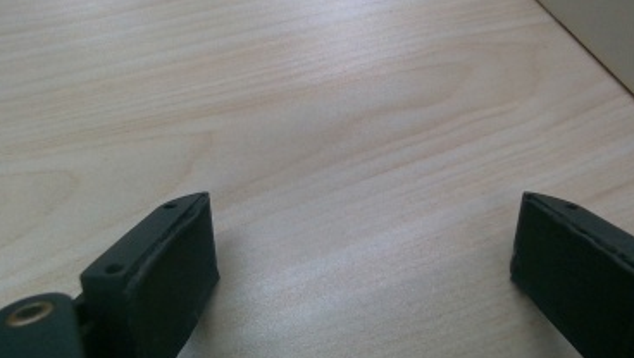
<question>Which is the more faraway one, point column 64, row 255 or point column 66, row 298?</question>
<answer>point column 64, row 255</answer>
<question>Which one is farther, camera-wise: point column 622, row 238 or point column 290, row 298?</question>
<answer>point column 290, row 298</answer>
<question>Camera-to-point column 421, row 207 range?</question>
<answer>0.137 m</answer>
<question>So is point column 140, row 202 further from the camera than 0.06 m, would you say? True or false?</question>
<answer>true</answer>
